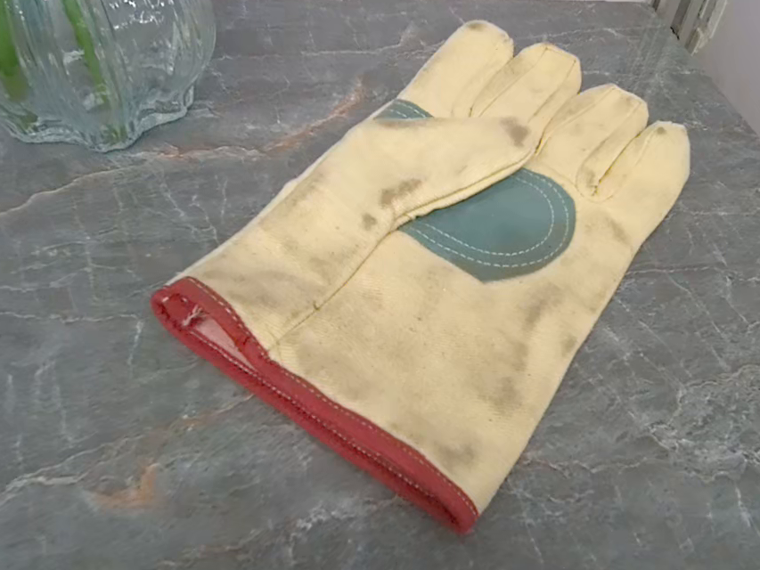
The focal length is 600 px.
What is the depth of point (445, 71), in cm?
30.4
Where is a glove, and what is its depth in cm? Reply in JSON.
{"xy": [412, 347], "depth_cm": 19.7}
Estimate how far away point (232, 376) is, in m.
0.198
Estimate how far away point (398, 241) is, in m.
0.229
